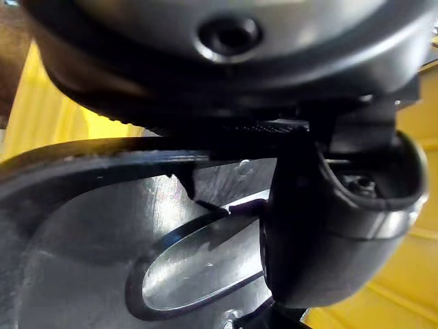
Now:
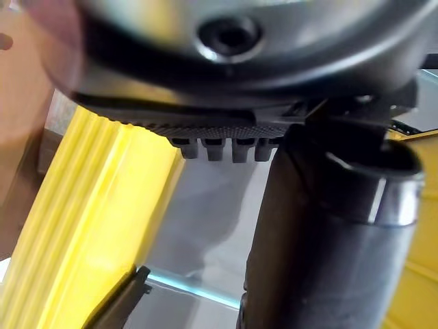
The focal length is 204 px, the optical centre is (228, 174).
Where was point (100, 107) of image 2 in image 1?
on the gripper
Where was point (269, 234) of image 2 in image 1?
on the gripper
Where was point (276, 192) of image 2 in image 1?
on the gripper
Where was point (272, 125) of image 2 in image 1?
on the gripper
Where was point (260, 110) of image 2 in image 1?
on the gripper
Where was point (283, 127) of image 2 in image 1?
on the gripper
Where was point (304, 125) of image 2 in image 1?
on the gripper
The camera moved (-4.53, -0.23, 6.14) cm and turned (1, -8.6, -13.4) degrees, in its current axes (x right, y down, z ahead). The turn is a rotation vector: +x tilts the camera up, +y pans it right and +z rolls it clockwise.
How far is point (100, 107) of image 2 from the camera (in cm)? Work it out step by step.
Match in image 1: it moves with the camera, so can't triangulate
Depth by eye: about 6.0 cm
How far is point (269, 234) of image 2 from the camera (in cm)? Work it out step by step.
Match in image 1: it moves with the camera, so can't triangulate
Depth by eye: about 6.3 cm
